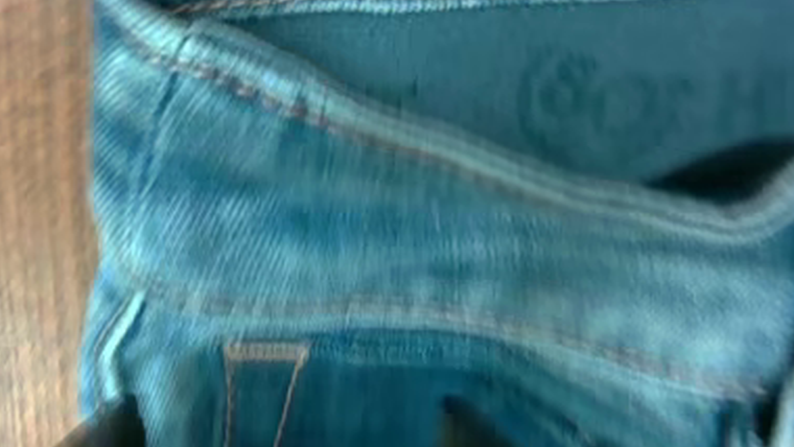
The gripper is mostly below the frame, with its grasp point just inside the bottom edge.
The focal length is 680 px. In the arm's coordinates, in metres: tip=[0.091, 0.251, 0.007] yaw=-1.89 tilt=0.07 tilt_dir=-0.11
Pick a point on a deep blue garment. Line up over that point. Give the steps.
Deep blue garment: at (529, 157)
Spot straight below the gripper: (292, 366)
Offset right in the image ~ 0.034 m
Offset up in the image ~ 0.034 m
Image right, in the arm's axes = (cos(yaw), sin(yaw)) = (cos(-1.89), sin(-1.89)) = (-0.314, -0.949)
Image up, in the arm's axes = (-sin(yaw), cos(yaw)) = (0.949, -0.314)
Move = offset right * image right + offset up * image up = 0.034 * (-0.314, -0.949) + 0.034 * (0.949, -0.314) = (0.022, -0.043) m
Target = tip + move = (0.091, 0.251) + (0.022, -0.043) = (0.113, 0.208) m
Length of the move = sqrt(0.022**2 + (-0.043)**2) = 0.048 m
Lined up to begin with (within 0.02 m)? 0.048 >= 0.02, so no
